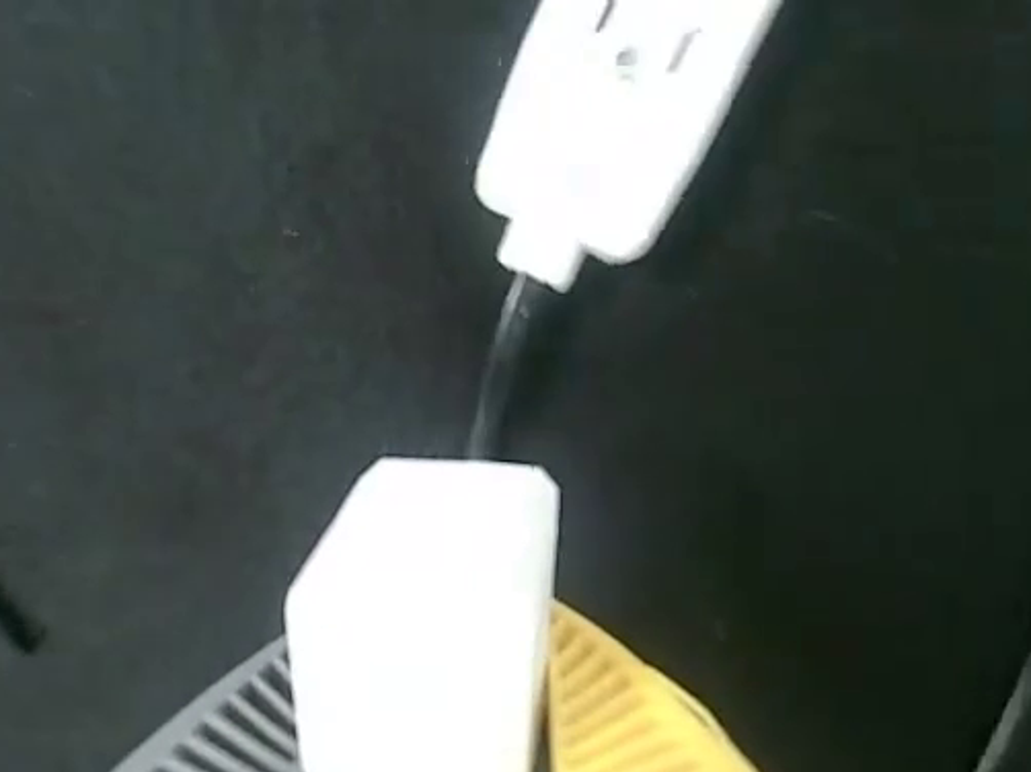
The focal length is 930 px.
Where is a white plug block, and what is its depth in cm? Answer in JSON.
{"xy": [621, 87], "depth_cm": 13.1}
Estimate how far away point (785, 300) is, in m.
0.158
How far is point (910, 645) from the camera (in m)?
0.174
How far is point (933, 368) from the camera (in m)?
0.161
